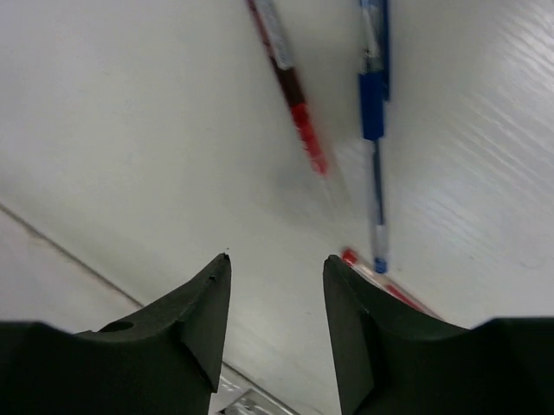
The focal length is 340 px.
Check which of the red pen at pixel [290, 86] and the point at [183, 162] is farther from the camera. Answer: The point at [183, 162]
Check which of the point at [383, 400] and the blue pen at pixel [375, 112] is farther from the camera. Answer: The blue pen at pixel [375, 112]
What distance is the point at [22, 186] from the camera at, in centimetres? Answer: About 31.9 cm
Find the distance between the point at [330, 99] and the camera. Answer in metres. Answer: About 0.161 m
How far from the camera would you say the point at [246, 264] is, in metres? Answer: About 0.254 m
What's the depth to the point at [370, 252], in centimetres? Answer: About 20.2 cm
